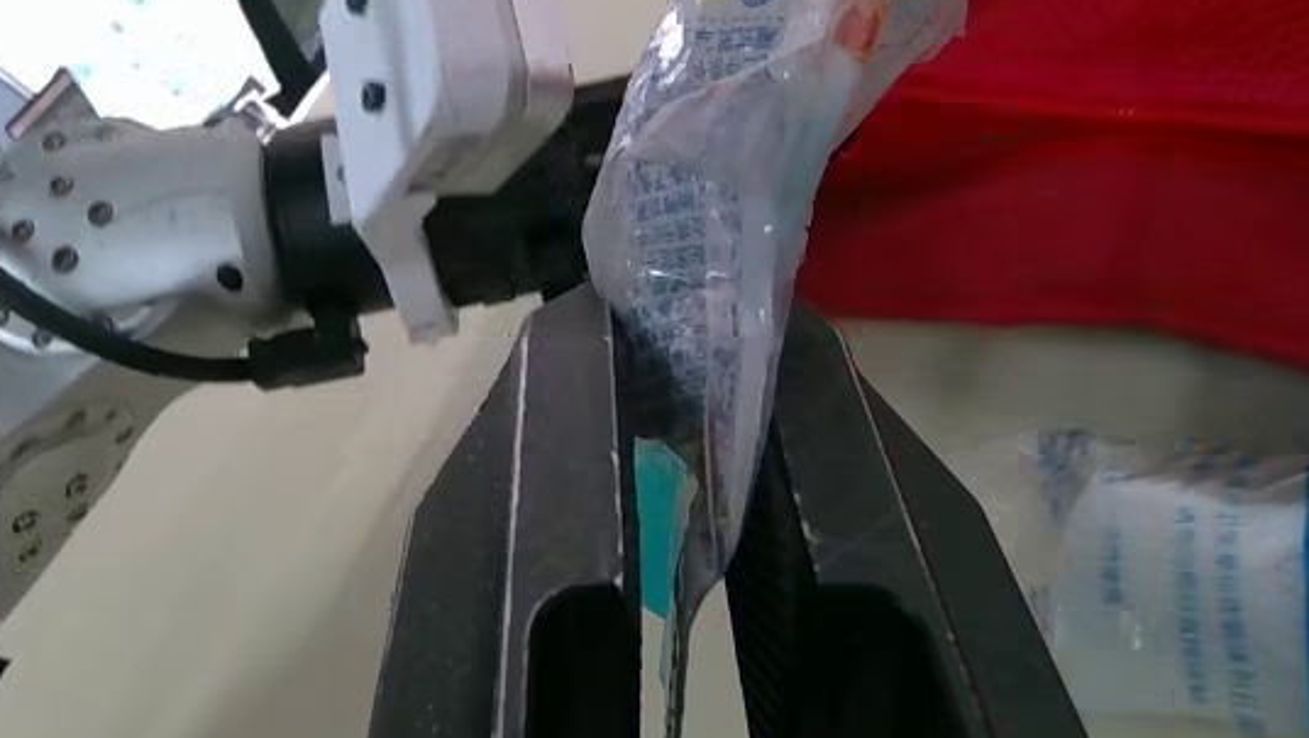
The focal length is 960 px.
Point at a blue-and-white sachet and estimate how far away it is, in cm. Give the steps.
Pixel: (1183, 587)
Edge pixels: (1172, 450), (1172, 714)
Apparent size = 714 - 450 = 264 px
Physical size ≈ 4.3 cm
Distance from the camera = focal length * physical size / apparent size = 960 * 4.3 / 264 = 15.6 cm
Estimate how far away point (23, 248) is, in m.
0.21
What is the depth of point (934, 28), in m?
0.10
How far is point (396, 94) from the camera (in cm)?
16.5
